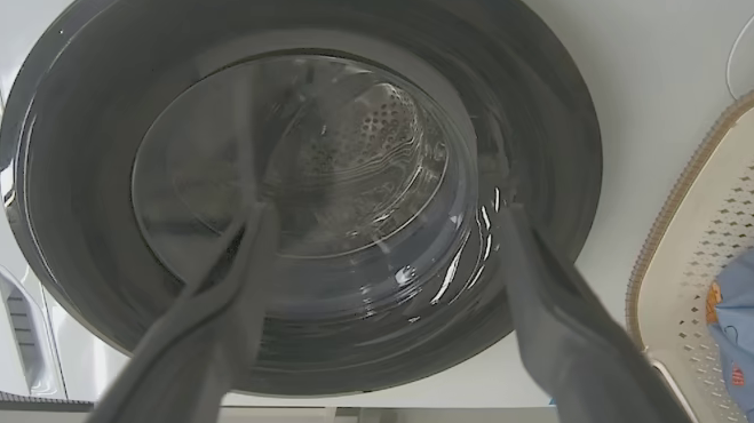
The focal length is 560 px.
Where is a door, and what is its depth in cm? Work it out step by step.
Location: (76, 95)
Opposite edges: (8, 141), (600, 174)
Span in pixels = √((600 - 8)² + (174 - 141)²) = 593 px
Physical span ≈ 43.4 cm
Depth = focal length × physical span / span in pixels = 560 × 43.4 / 593 = 41.0 cm
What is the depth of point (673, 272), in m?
0.513
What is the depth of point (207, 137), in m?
0.472
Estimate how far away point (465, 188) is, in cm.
49.0
